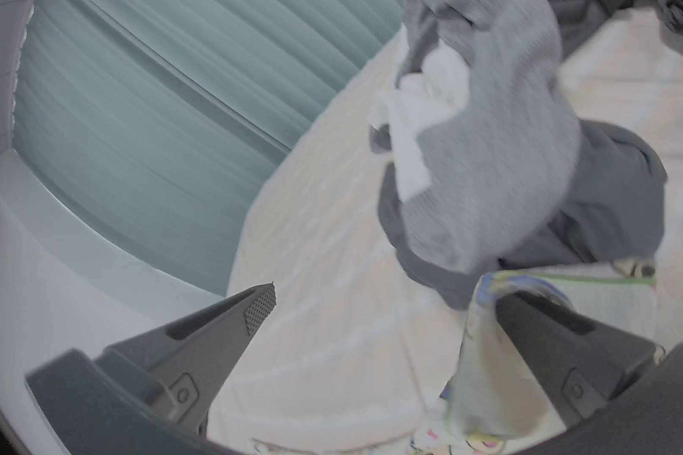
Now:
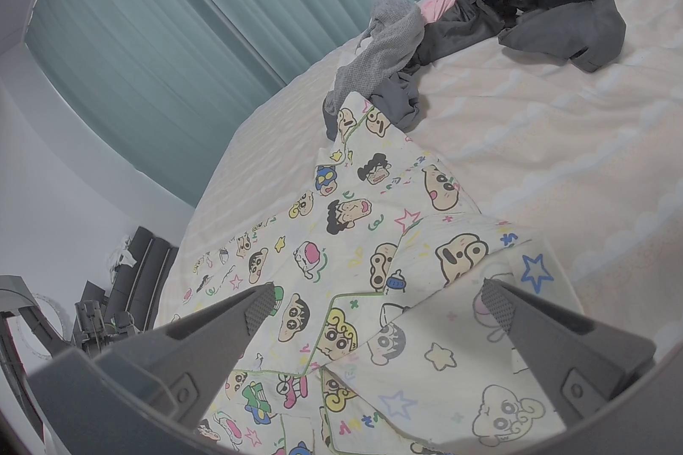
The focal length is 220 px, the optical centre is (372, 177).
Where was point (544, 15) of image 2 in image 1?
moved
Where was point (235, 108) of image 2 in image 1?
[241, 188]
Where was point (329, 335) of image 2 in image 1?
out of view
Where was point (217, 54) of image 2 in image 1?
[206, 133]
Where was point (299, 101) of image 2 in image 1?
[315, 187]
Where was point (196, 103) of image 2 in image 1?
[197, 191]
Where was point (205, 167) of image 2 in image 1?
[224, 255]
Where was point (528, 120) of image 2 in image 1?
out of view
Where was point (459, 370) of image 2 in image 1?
out of view
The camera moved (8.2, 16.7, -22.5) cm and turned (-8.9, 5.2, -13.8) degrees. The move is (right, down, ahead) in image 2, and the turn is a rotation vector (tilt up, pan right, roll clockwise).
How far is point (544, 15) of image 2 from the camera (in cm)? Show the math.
In image 1: it moved, so can't triangulate
Estimated depth ≈ 19.8 cm
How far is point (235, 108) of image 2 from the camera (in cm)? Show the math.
In image 1: (241, 188)
Lens distortion: too large to triangulate
Estimated depth ≈ 138.6 cm
